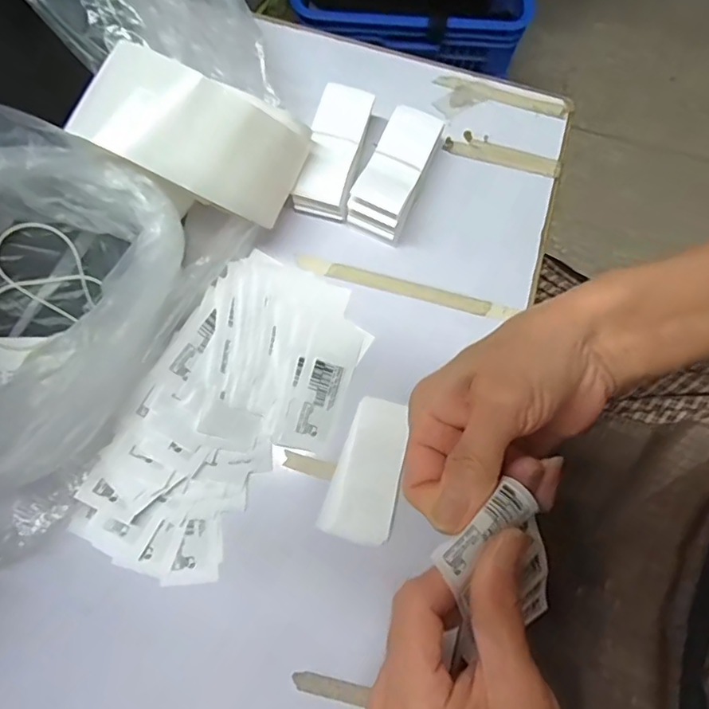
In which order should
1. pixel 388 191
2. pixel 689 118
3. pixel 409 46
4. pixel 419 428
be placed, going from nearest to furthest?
pixel 419 428, pixel 388 191, pixel 409 46, pixel 689 118

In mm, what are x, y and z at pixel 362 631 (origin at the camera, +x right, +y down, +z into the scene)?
(4, 146, 293)

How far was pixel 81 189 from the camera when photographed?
0.935 feet

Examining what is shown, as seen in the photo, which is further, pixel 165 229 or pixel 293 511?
pixel 293 511

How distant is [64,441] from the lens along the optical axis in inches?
9.97

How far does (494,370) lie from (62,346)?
19.4cm

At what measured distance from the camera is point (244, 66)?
1.102 ft

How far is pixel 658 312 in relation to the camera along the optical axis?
0.824 ft

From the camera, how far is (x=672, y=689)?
0.914 feet

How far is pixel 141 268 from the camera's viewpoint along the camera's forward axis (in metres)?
0.272

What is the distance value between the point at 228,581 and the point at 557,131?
343 mm

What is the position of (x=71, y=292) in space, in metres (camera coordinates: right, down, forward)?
(-0.156, -0.034, 0.306)

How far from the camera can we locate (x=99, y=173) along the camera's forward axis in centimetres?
28.1

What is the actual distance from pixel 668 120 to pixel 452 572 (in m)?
1.390

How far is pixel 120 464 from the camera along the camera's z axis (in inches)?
11.14

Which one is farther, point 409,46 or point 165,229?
point 409,46

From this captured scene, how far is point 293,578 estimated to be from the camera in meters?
0.300

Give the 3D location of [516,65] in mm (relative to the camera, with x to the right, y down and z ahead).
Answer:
(375, -668, 1285)

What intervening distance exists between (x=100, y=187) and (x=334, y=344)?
148mm

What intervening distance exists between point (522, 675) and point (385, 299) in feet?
0.681

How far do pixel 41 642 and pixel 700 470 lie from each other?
0.371 metres

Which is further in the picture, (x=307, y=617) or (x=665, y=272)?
(x=307, y=617)

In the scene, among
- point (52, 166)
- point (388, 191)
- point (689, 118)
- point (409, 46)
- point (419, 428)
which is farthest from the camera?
point (689, 118)
